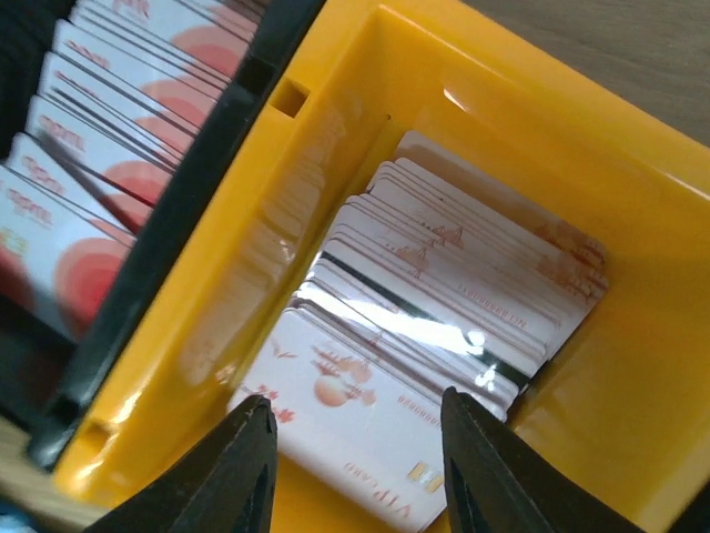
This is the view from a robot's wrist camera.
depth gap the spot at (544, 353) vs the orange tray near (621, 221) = 1.2 in.
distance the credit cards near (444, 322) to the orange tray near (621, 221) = 2.5 in.
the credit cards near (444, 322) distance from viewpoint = 6.0 in.
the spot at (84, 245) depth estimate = 6.4 in.
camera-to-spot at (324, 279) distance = 6.0 in.
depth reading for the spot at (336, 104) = 4.0 in.
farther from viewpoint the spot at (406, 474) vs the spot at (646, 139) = The spot at (406, 474).
